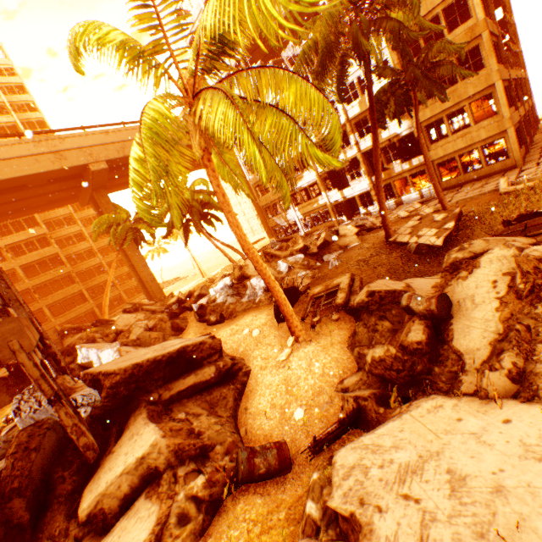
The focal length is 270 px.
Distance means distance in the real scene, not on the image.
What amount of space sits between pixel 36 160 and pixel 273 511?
105 ft

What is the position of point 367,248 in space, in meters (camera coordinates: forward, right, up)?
(15.00, 5.37, 1.24)

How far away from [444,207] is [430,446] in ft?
44.7

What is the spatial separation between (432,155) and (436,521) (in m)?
24.5

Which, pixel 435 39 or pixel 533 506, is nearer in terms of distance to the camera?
pixel 533 506

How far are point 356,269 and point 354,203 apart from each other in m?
21.3

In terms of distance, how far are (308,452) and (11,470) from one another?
5.71 metres

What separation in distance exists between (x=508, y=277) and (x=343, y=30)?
1278 cm

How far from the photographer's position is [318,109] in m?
5.73

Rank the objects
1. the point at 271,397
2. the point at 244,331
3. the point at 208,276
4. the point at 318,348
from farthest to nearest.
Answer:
the point at 208,276
the point at 244,331
the point at 318,348
the point at 271,397

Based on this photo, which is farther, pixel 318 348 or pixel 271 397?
pixel 318 348

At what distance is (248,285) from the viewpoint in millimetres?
15523

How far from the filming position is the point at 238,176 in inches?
294

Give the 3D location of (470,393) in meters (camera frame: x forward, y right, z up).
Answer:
(4.26, 3.13, -1.92)

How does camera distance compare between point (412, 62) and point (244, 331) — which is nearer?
point (244, 331)

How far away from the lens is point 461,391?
4066mm

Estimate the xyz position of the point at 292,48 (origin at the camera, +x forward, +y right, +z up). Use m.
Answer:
(29.20, 2.33, 23.96)

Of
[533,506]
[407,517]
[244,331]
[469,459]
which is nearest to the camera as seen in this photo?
[533,506]

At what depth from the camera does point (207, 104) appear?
4.62 metres

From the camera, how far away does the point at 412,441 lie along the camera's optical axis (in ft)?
11.4

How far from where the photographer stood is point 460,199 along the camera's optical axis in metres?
17.0

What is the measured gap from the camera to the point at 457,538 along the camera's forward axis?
7.33ft

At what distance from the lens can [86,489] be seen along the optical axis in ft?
16.4
